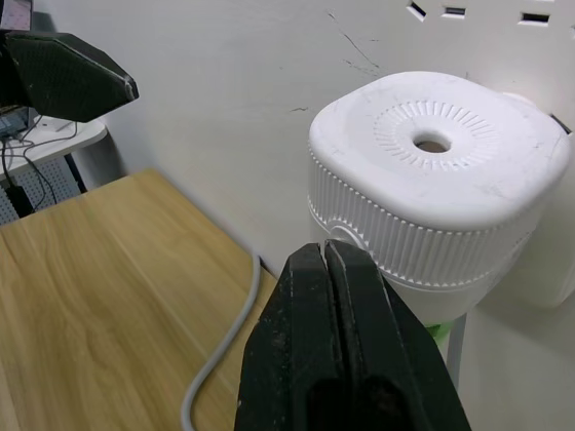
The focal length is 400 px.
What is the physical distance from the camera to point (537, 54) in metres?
0.13

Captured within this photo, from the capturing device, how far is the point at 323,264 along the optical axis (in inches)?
3.18

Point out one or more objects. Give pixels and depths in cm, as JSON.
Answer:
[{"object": "heater", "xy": [433, 172], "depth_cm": 9.1}]

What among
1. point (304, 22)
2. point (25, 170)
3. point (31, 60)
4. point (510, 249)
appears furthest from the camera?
point (25, 170)

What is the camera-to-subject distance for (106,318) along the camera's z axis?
0.39 metres

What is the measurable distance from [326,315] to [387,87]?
0.08 meters

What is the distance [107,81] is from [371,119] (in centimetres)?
8.0

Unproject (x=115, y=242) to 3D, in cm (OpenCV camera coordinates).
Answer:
(-20.8, 3.4, 48.1)

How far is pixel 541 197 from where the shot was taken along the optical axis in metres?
0.09

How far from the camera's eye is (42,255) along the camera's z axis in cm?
47.4

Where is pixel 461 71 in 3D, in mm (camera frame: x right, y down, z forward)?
(65, -54, 148)

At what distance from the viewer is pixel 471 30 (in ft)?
0.45

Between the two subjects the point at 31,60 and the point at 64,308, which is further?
the point at 64,308

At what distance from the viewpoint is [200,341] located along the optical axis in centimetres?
35.8

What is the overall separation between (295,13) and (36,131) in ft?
2.75

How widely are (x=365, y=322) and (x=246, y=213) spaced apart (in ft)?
1.32

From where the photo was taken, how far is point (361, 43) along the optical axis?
0.672 feet

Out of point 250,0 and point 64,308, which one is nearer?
point 250,0
